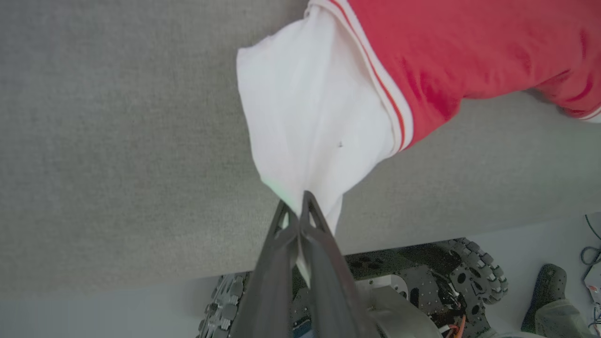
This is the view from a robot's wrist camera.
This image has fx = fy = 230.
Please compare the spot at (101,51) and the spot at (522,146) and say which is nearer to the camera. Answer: The spot at (101,51)
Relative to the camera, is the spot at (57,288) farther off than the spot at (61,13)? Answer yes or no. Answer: Yes
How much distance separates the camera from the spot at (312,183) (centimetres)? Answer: Approx. 11.5cm
